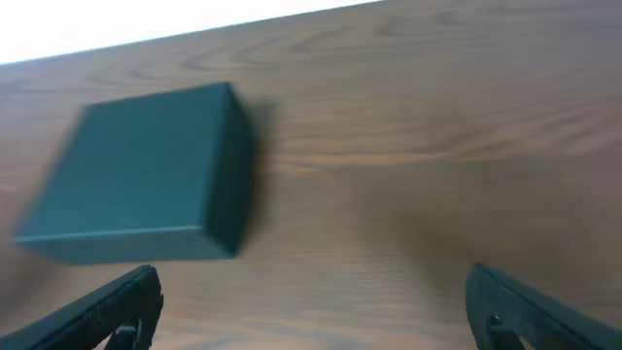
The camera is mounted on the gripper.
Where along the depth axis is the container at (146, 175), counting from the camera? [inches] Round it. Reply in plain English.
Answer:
12 in, roughly.
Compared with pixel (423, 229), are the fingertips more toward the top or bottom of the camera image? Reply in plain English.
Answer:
The fingertips are nearer the bottom of the camera image than pixel (423, 229).
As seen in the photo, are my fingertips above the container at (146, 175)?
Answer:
No.
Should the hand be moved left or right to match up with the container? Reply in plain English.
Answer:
Left, that's it.
